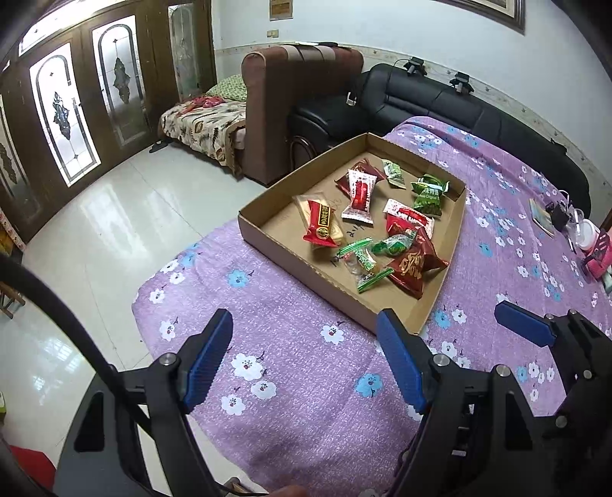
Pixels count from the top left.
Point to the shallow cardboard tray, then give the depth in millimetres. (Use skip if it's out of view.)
(268,237), 213 millimetres
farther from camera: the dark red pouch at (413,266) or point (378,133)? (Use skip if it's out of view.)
point (378,133)
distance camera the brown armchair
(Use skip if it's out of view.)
1173 millimetres
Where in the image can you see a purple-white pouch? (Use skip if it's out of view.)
skip
